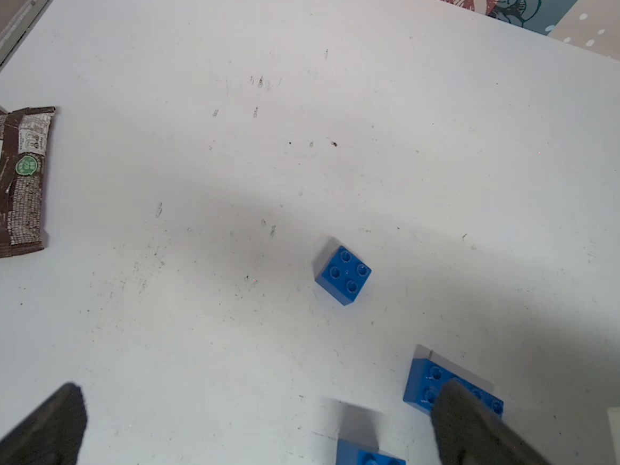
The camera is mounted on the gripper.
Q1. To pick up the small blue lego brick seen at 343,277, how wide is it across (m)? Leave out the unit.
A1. 0.032

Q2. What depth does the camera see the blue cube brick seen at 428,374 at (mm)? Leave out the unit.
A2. 264

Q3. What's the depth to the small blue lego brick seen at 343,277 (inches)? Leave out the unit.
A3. 11.3

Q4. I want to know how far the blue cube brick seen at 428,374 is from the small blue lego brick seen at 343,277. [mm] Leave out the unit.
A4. 88

